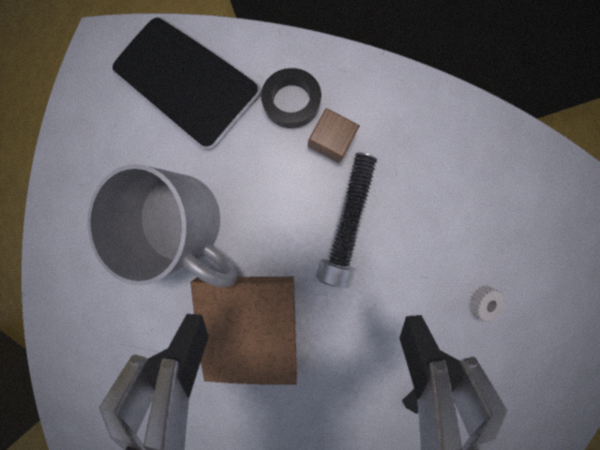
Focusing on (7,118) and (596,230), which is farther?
(7,118)

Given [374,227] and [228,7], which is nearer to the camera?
[374,227]

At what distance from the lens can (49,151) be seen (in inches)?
10.01

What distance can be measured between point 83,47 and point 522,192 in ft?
1.70

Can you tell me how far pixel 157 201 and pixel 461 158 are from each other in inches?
11.30

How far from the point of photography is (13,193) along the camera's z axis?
1.04 meters

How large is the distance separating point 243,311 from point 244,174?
117 mm

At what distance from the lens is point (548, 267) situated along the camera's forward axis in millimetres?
261

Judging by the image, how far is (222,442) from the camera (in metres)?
0.28

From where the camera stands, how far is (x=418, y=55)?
72.8 cm

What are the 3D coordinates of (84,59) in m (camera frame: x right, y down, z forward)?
(-0.247, -0.190, 0.246)

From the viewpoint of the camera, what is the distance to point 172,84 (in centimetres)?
24.2

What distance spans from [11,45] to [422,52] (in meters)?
2.19

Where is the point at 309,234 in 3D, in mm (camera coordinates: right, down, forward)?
(9, 9, 259)

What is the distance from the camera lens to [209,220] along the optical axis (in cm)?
22.7

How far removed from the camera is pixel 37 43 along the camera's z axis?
3.205 feet

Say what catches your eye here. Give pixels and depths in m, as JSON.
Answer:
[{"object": "mug", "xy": [153, 226], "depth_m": 0.255}, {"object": "phone", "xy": [187, 82], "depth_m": 0.242}, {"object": "box", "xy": [248, 330], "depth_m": 0.244}, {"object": "bolt", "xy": [345, 241], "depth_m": 0.236}, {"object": "gear", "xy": [482, 301], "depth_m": 0.244}, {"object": "cube", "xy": [333, 135], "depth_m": 0.223}]

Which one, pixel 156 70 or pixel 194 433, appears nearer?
pixel 156 70
